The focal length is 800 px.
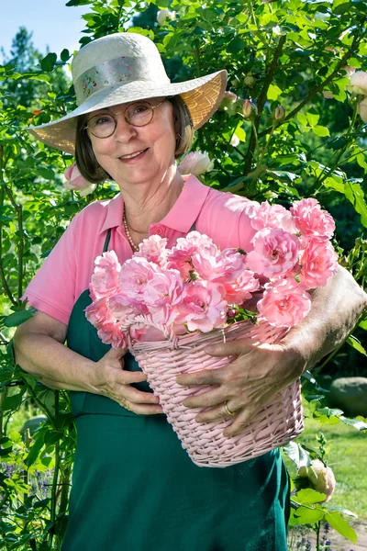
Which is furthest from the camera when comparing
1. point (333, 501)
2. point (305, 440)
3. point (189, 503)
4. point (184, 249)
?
point (305, 440)

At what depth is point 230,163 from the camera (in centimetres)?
293

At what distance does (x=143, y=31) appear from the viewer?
2969 millimetres

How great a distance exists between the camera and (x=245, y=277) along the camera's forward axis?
1.61 m

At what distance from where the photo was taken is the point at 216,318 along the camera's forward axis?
155 centimetres

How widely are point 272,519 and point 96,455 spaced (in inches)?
18.7

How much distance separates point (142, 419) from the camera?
1.96 m

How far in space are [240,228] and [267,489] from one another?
0.66 meters

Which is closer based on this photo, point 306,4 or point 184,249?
point 184,249

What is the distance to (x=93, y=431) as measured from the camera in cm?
204

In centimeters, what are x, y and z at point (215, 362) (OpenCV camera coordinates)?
(7, 18, 165)

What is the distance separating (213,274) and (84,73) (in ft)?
2.88

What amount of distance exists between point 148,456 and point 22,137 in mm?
1541

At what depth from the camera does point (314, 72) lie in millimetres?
2871

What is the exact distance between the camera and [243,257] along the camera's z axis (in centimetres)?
163

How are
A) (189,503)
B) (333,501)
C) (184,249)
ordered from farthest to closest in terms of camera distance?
(333,501) > (189,503) > (184,249)

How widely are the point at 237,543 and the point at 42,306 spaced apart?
0.80 m

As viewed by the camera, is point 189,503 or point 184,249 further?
point 189,503

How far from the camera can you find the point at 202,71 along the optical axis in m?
2.87

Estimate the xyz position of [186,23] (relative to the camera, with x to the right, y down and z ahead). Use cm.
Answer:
(1, -82, 262)

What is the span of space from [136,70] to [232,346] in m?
0.88

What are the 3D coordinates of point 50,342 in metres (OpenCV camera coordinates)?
(-0.35, 0.17, 2.08)

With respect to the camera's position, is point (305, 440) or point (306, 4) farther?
point (305, 440)
